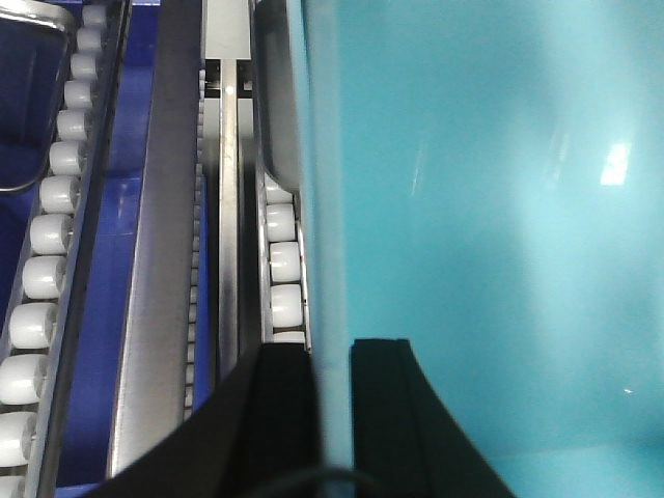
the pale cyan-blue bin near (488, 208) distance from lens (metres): 0.211
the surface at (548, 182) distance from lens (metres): 0.210
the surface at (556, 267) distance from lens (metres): 0.206
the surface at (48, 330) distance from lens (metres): 0.347
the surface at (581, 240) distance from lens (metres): 0.207
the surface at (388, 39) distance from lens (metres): 0.230
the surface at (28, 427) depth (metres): 0.312
